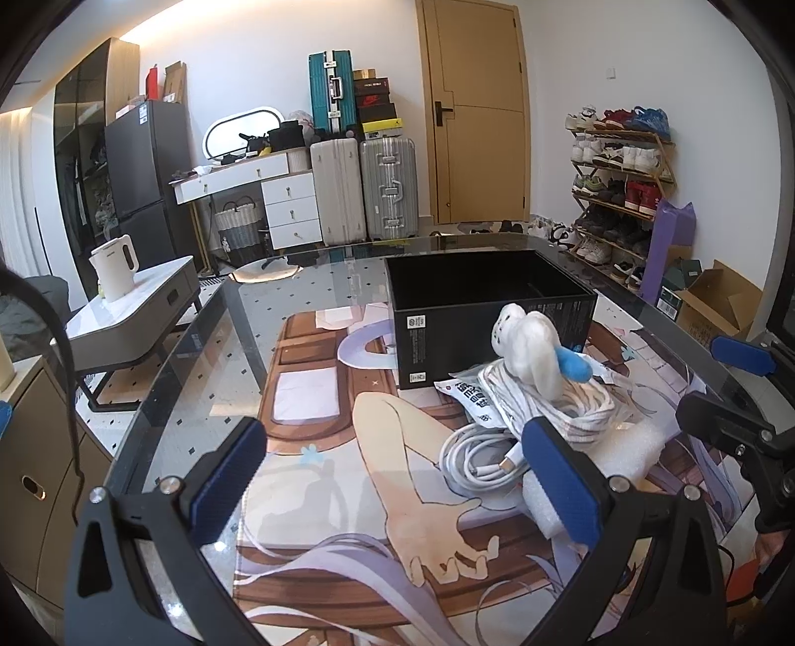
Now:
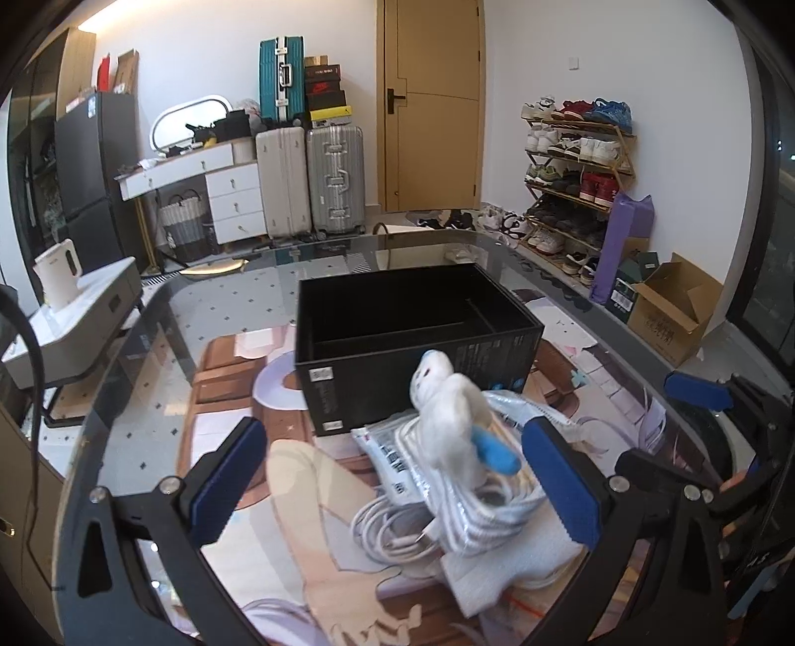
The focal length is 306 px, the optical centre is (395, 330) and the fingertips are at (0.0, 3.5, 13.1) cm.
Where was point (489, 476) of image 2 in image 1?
[565, 391]
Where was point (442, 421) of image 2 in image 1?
[531, 331]
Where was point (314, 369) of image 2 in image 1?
[411, 317]
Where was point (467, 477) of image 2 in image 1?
[550, 385]
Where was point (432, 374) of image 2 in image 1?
[512, 317]
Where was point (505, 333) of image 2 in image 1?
[566, 297]
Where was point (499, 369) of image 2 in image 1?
[561, 331]
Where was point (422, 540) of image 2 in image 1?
[504, 466]
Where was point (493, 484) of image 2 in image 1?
[567, 404]
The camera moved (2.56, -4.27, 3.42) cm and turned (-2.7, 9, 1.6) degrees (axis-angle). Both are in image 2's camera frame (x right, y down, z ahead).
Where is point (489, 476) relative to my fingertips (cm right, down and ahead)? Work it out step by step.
Match in image 1: (565, 391)
Lens distortion: too large to triangulate
Depth ~ 12.8 cm
Right of the camera ~ 4.4 cm
Down from the camera ~ 6.9 cm
From the fingertips = (right, down, depth) - fingertips = (4.4, 6.9, 12.8) - (0.0, 3.5, 13.1) = (4.4, 3.4, -0.3) cm
Between the fingers? no
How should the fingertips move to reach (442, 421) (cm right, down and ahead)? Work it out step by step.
Match in image 1: (531, 331)
Lens distortion: small
With the camera's turn undone = (531, 331) rotated by (2.7, -9, -1.6) degrees = (477, 314)
Parallax in y = 314 - 421 = -107 px
Pixels from centre = 314 - 330 = -16 px
Depth = (focal length * move down - pixels from centre * move ahead) / parallax = (306 * (-4.27) - (-16) * 3.42) / (-107) = (-1306.62 - (-54.72)) / (-107) = -1251.9 / (-107) = 11.7 cm
Right of the camera ~ 1.9 cm
Down from the camera ~ 3.7 cm
From the fingertips = (right, down, depth) - fingertips = (1.9, 3.7, 11.7) - (0.0, 3.5, 13.1) = (1.9, 0.2, -1.4) cm
Between the fingers? yes
